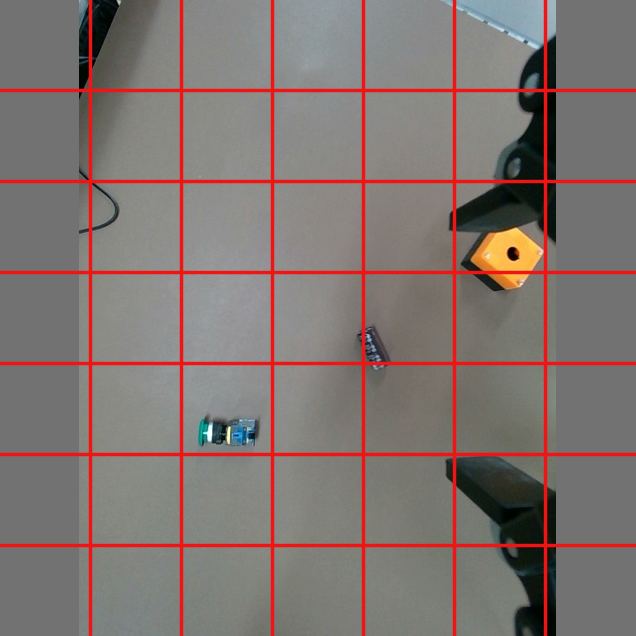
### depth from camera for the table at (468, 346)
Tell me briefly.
About 0.623 m from the camera.

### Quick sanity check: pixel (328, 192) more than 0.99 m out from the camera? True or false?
False.

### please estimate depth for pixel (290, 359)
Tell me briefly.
0.581 m or so.

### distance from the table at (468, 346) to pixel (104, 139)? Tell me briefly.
About 0.638 m apart.

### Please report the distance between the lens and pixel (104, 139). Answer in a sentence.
I'd say 0.556 m.

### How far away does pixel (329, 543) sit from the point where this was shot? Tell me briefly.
0.579 m or so.

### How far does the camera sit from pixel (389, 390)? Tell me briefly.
Depth: 0.601 m.

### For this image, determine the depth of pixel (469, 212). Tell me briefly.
Close to 0.129 m.

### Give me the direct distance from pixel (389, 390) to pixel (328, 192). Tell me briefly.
Roughly 0.323 m in a straight line.

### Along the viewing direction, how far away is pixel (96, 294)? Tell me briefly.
0.545 m.

